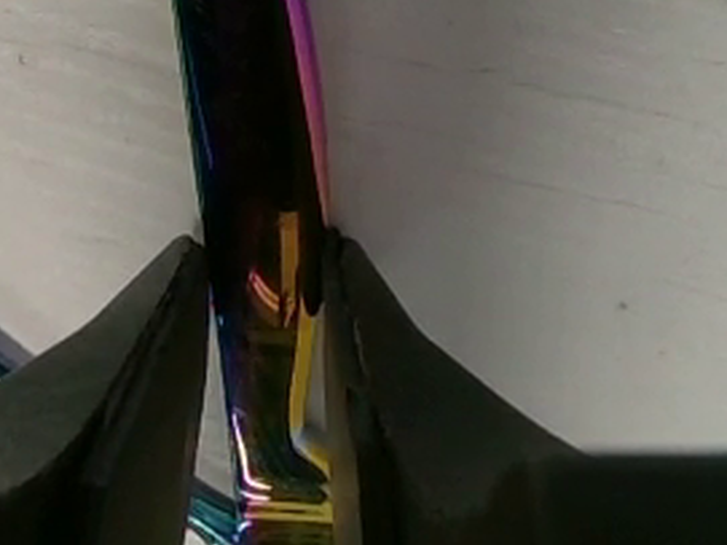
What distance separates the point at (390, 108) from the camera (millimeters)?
It's 133 millimeters away.
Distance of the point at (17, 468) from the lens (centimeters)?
7.1 centimeters.
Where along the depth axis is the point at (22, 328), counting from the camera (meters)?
About 0.165 meters from the camera.
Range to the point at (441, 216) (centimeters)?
14.3 centimeters from the camera.
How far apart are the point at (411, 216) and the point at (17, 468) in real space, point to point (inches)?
~3.2 inches
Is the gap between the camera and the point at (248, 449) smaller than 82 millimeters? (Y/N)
N
